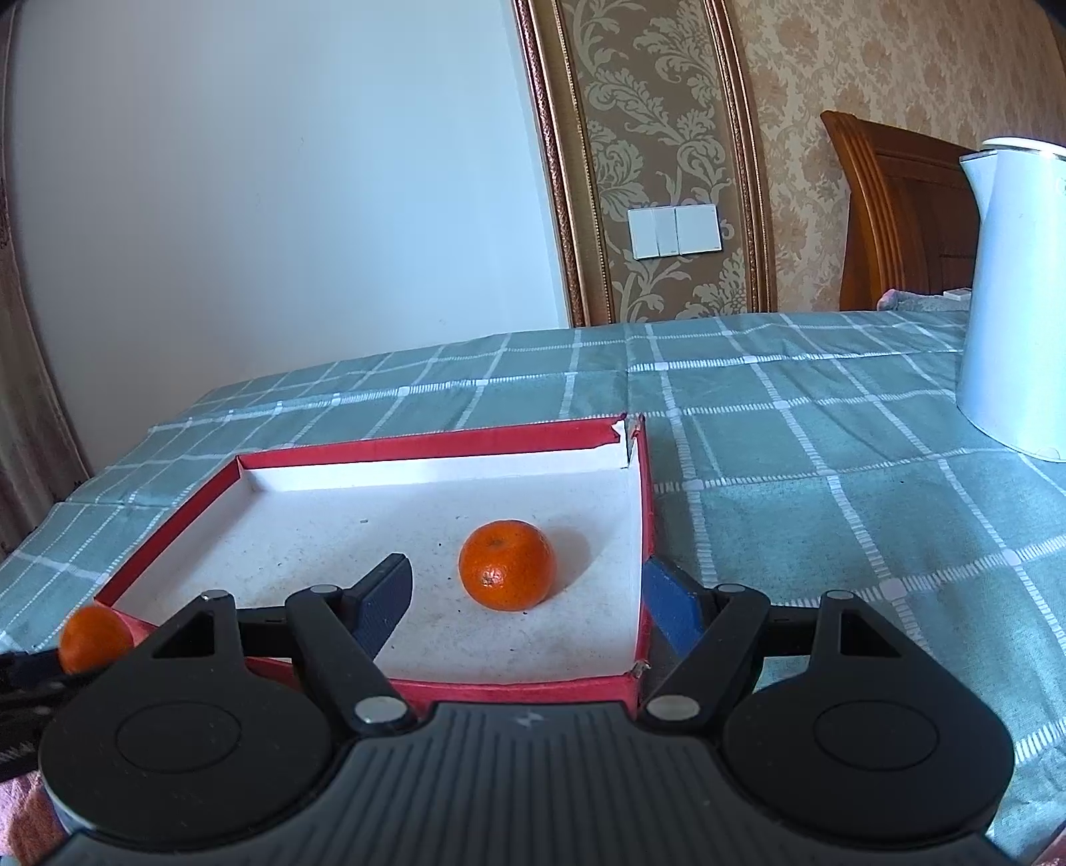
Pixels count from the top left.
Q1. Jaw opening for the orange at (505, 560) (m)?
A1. 0.044

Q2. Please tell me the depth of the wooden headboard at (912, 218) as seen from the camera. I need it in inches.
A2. 30.1

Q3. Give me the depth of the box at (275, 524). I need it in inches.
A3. 12.7

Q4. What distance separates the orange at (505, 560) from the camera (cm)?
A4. 21.3

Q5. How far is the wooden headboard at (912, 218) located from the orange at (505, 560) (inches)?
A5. 45.4

